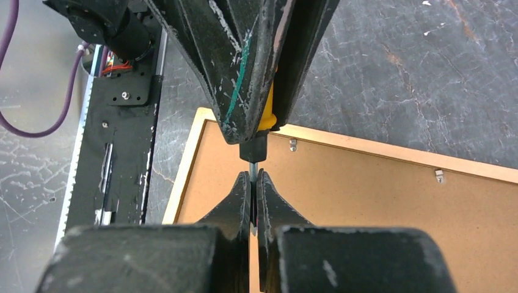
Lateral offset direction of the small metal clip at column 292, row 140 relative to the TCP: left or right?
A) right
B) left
A
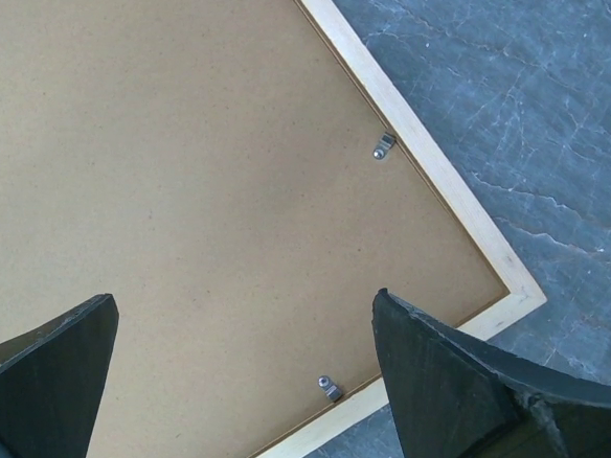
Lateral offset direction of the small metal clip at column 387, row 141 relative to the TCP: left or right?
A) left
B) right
B
